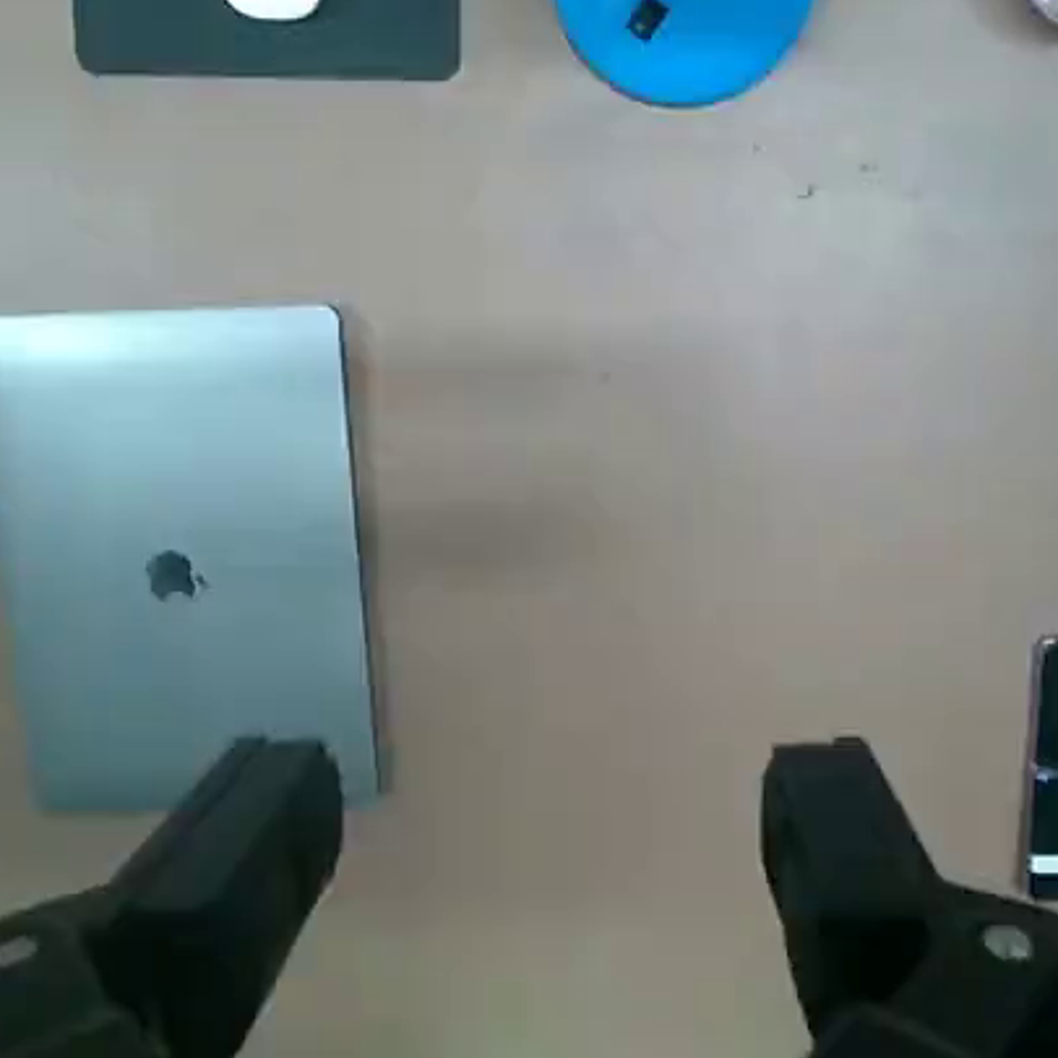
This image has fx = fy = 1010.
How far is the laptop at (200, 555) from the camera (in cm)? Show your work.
True span ≈ 21.3 cm
Endpoints: (0, 573), (356, 542)
Span in the image = √((356 - 0)² + (573 - 542)²) = 357 px
Distance from the camera = focal length · true span / span in the image = 1010 · 21.3 / 357 = 60.3 cm
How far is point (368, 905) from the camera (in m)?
0.626
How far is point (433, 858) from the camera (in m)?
0.620
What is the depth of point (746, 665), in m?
0.598
